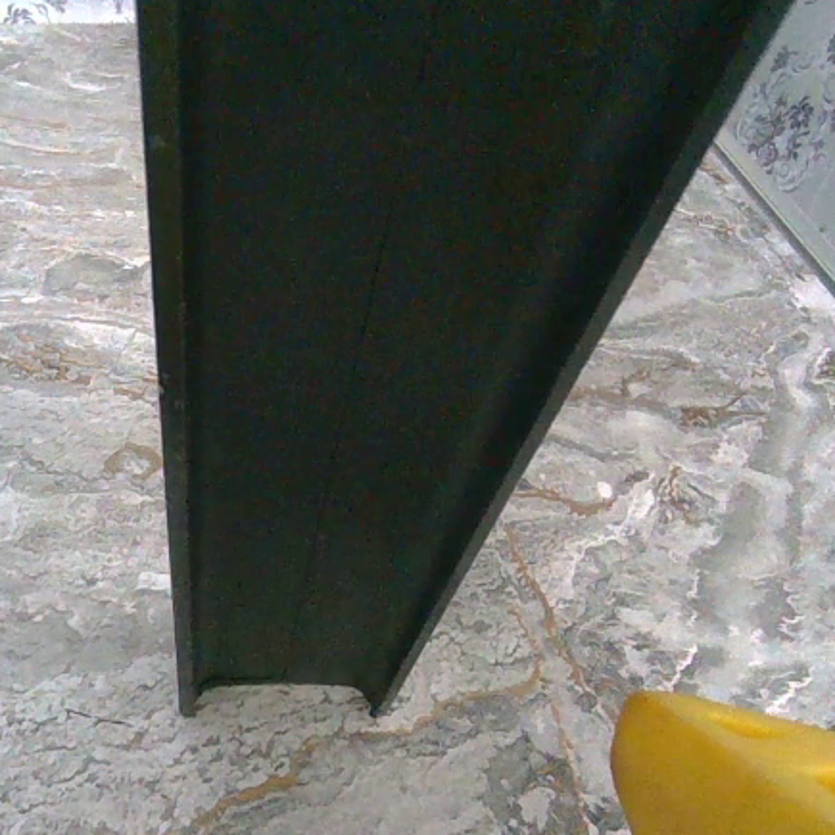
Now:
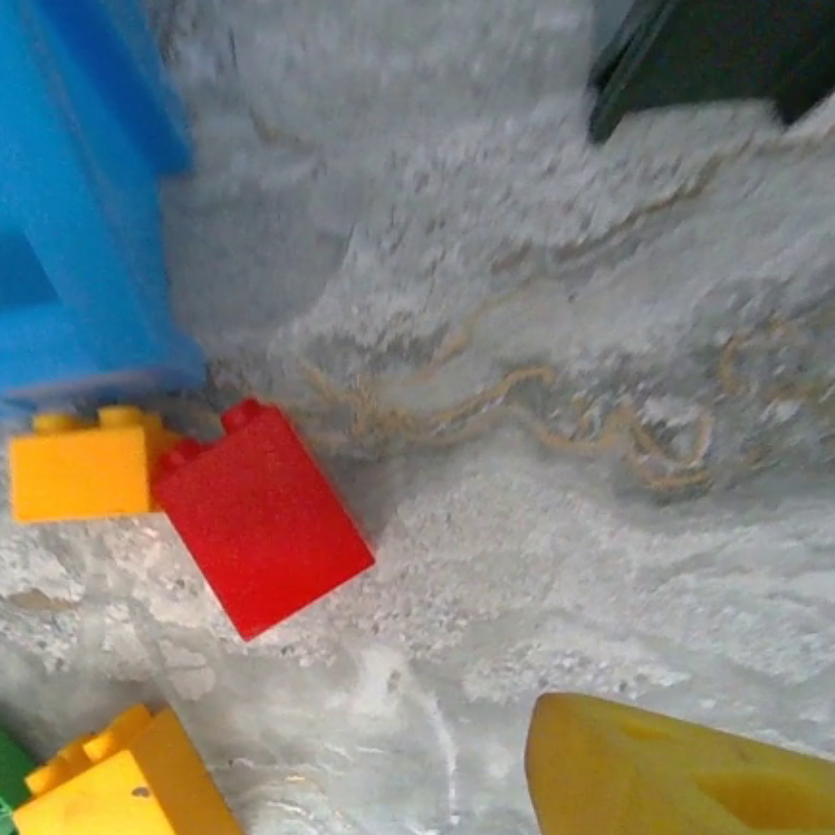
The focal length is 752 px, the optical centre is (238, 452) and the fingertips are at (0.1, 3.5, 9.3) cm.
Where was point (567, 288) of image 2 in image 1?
out of view
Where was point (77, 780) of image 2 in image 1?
out of view
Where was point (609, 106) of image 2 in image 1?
[198, 673]
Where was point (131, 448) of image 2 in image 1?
out of view
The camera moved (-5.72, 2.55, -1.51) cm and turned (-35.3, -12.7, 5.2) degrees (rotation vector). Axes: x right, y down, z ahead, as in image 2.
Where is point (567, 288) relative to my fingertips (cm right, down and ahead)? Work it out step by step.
In image 1: out of view, so can't triangulate
Depth by eye ≈ 17.3 cm
Right of the camera = (x - centre x) * depth / focal length = (567 - 238) * 17.3 / 752 = 7.6 cm
Down from the camera = (y - centre y) * depth / focal length = (288 - 452) * 17.3 / 752 = -3.8 cm
From the fingertips = (right, down, depth) - fingertips = (7.6, -3.8, 17.3) - (0.1, 3.5, 9.3) = (7.5, -7.3, 8.0) cm
Would closing now pinch that exact spot? no
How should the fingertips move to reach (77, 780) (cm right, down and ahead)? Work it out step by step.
In image 1: out of view, so can't triangulate
Depth by eye ≈ 15.9 cm
Right of the camera = (x - centre x) * depth / focal length = (77 - 238) * 15.9 / 752 = -3.4 cm
Down from the camera = (y - centre y) * depth / focal length = (780 - 452) * 15.9 / 752 = 6.9 cm
From the fingertips = (right, down, depth) - fingertips = (-3.4, 6.9, 15.9) - (0.1, 3.5, 9.3) = (-3.5, 3.4, 6.6) cm
Would closing now pinch that exact spot? no
